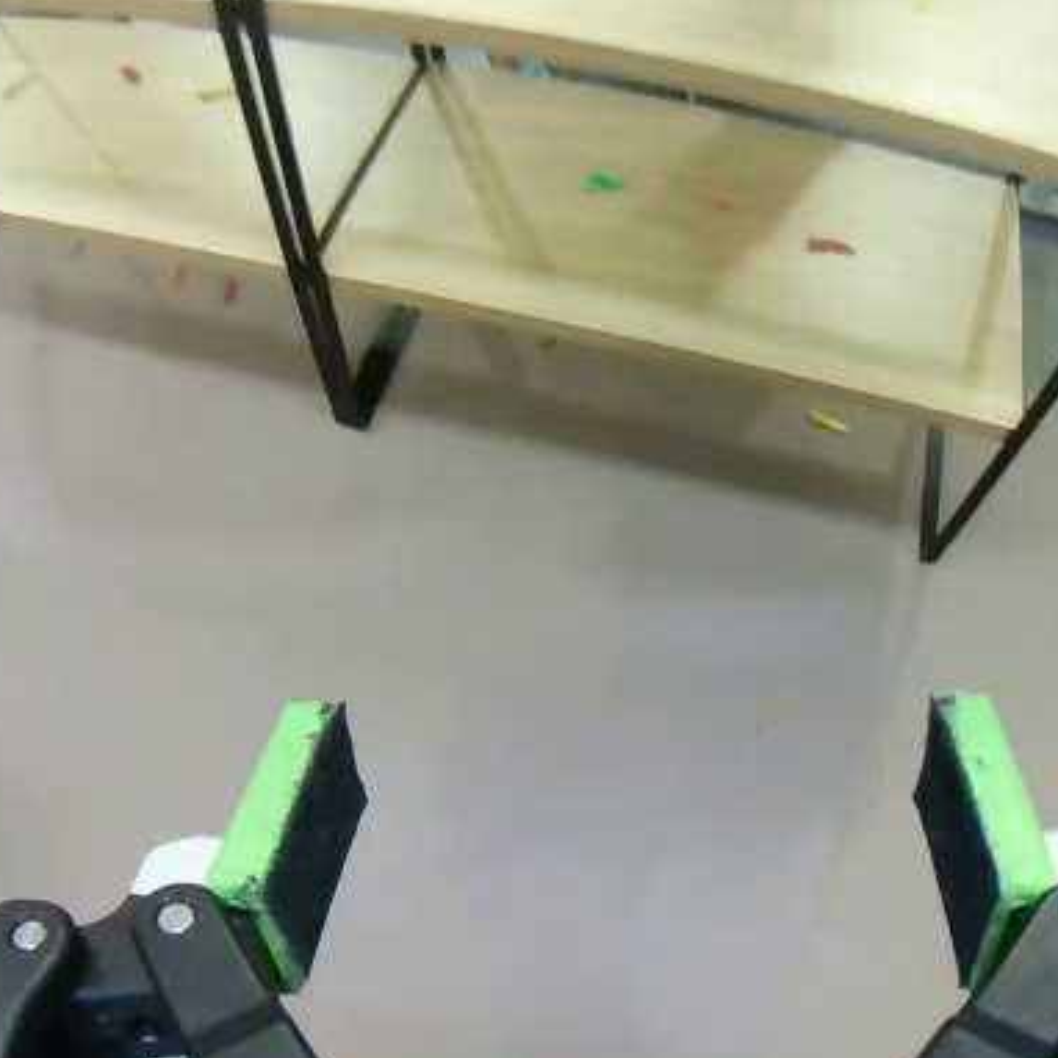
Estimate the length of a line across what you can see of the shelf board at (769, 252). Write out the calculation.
Actual size ≈ 39.5 cm
Endpoints: (375, 165), (1021, 308)
Size in pixels = √((1021 - 375)² + (308 - 165)²) = 662 px
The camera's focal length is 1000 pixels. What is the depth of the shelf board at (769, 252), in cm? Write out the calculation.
Depth = focal length · actual size / size in pixels = 1000 · 39.5 / 662 = 59.7 cm
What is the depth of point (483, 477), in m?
0.66
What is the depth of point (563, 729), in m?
0.58
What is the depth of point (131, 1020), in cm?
8.8
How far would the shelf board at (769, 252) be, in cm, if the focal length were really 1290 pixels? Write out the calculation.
Depth = focal length · actual size / size in pixels = 1290 · 39.5 / 662 = 77.0 cm
